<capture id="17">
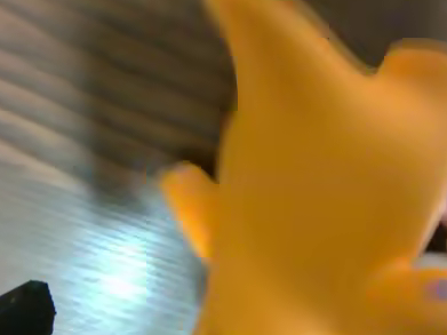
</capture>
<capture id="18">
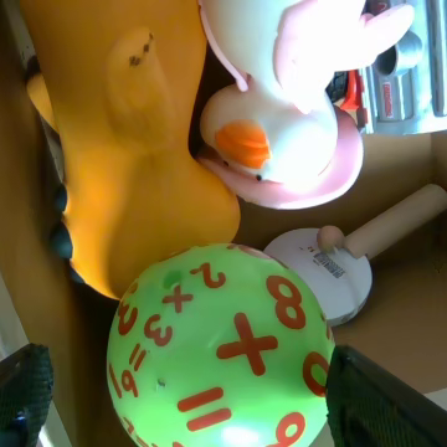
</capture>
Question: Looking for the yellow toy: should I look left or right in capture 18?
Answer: left

